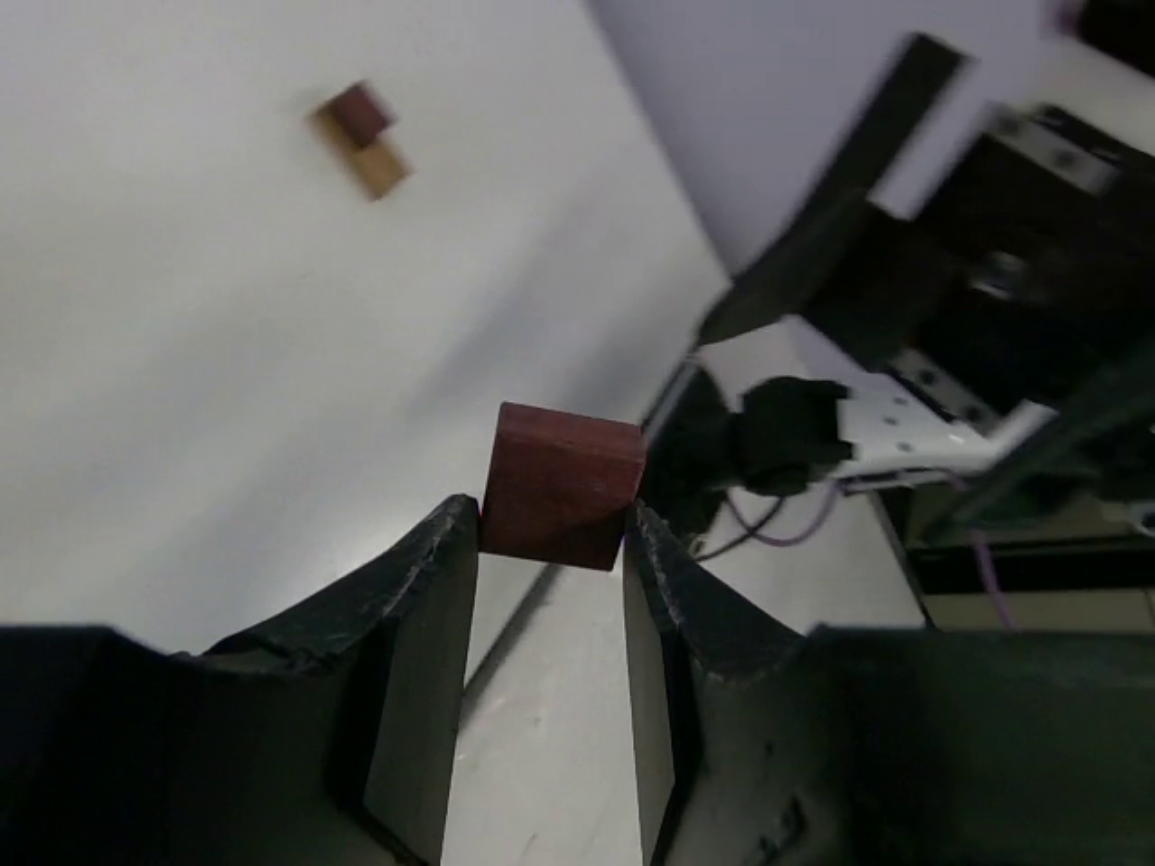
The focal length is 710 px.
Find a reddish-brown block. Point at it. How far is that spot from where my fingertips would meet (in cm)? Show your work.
Where the fingertips would meet: at (548, 519), depth ~ 14.9 cm
Reddish-brown block: at (562, 484), depth ~ 14.3 cm
Forward = object depth - fingertip depth = 14.3 - 14.9 = -0.6 cm
Right of the fingertips ~ 0.3 cm
Down from the fingertips ~ -0.8 cm
Total distance = sqrt(forward**2 + right**2 + down**2) = sqrt((-0.6)**2 + 0.3**2 + (-0.8)**2) = 1.0 cm
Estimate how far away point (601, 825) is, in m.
0.49
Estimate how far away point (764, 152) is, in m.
0.72
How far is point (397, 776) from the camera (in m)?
0.09
